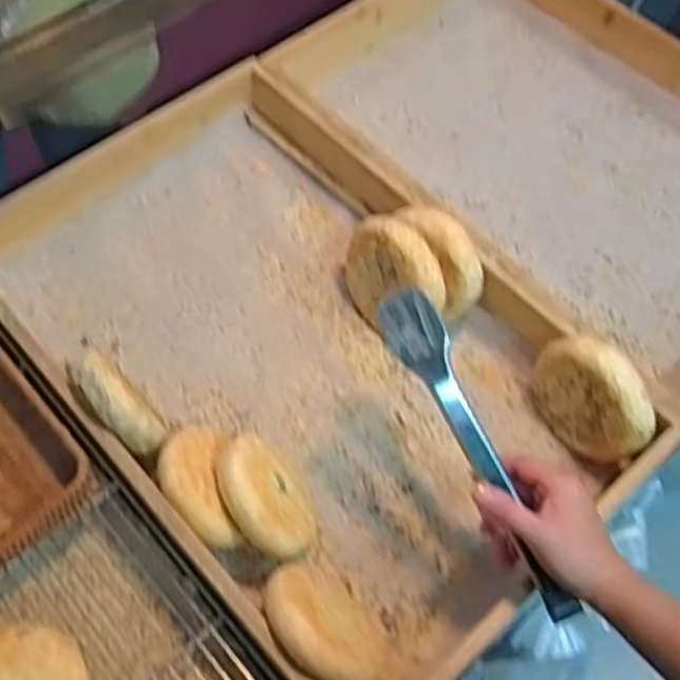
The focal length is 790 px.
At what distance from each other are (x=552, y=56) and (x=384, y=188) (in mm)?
374

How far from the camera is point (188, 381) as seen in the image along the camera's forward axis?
30.97 inches

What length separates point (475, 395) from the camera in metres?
0.800

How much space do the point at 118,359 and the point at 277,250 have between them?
8.35 inches

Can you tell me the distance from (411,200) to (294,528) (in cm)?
35.9

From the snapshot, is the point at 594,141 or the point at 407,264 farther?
the point at 594,141

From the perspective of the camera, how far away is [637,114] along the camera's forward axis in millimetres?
1019

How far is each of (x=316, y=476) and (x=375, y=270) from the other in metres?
0.210

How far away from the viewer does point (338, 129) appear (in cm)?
86.2

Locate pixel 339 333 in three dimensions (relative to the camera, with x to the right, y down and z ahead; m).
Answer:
(-0.001, -0.007, 0.829)

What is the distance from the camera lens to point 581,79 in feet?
3.412

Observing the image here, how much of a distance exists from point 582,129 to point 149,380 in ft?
2.038

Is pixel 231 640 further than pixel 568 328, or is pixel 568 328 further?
pixel 568 328

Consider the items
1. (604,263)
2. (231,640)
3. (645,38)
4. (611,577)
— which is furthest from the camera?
(645,38)

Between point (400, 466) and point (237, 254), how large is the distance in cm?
29.8

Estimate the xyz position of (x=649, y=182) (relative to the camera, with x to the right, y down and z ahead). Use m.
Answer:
(0.367, -0.188, 0.964)

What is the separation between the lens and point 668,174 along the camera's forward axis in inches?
38.12

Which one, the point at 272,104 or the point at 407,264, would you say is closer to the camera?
the point at 407,264

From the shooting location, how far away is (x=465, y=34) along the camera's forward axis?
107.3cm

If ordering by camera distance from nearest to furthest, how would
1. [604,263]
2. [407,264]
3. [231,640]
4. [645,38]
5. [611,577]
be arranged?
[611,577] → [231,640] → [407,264] → [604,263] → [645,38]

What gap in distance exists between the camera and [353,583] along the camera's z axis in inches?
27.40

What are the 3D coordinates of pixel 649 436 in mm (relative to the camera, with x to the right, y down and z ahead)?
(267, 83, 699)

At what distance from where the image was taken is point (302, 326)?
0.828 meters
